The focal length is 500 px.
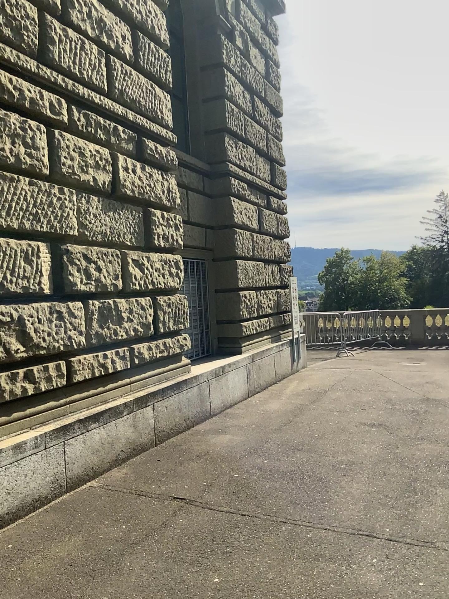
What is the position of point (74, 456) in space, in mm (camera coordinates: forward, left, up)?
(4102, 1224, -1344)

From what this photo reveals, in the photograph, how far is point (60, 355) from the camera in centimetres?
425

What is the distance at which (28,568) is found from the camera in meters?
2.90

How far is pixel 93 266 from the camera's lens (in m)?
4.76

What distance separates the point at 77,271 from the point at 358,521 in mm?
3076

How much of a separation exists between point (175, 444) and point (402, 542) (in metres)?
2.49

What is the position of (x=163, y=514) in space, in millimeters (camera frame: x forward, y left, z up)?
(3531, 424, -1571)

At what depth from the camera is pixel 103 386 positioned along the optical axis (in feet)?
15.7

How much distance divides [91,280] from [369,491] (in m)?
3.02

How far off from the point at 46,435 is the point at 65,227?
5.84 ft

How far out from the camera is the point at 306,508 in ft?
11.7

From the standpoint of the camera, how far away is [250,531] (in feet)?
10.7

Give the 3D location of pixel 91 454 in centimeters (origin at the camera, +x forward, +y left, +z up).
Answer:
(427, 113, -138)

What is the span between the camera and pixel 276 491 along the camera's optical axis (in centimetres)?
385

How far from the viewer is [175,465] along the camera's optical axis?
4.45 meters

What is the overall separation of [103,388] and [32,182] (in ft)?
6.50

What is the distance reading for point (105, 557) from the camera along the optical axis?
9.83 feet
